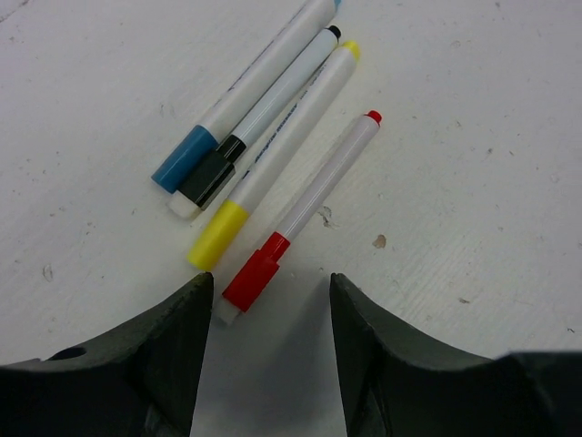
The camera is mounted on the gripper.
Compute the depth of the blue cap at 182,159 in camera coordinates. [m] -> ~0.147m
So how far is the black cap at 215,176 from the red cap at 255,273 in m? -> ~0.044m
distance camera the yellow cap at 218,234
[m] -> ~0.148m
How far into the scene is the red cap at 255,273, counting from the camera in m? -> ~0.149m
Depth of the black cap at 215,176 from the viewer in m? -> ~0.146m
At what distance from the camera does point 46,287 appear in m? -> ~0.146m
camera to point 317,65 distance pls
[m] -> ~0.166m
